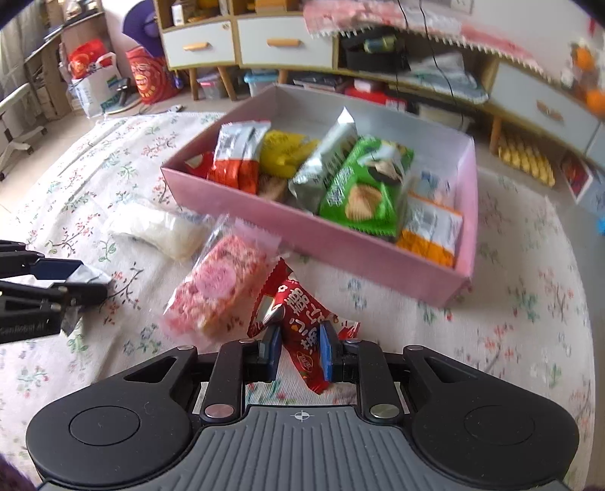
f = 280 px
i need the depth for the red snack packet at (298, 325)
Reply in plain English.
In camera coordinates, the red snack packet at (298, 325) has a depth of 127 mm.
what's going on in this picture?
a black gripper is holding a shiny red packet over a table with a floral cloth, where a pink box full of snack packets and a couple of other packs are sitting, with another gripper at the left edge.
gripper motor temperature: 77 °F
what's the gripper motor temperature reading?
77 °F
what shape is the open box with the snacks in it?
rectangular
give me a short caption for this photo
a robot gripper picks up a red packet beside a pink box of snacks.
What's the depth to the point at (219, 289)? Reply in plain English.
In this image, the depth of the point at (219, 289) is roughly 173 mm.
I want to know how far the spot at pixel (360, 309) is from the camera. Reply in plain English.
In camera coordinates, the spot at pixel (360, 309) has a depth of 189 mm.
